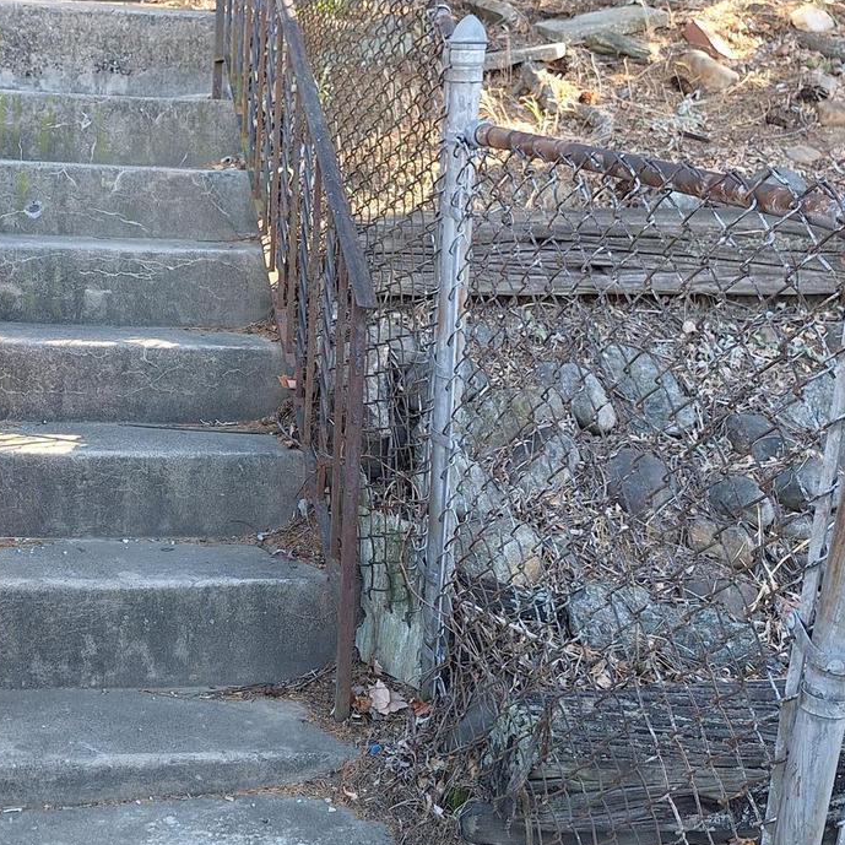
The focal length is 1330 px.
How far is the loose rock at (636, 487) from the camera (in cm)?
434.0
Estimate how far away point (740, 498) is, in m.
4.36
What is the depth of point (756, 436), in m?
4.54
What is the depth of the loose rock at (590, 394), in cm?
444.1
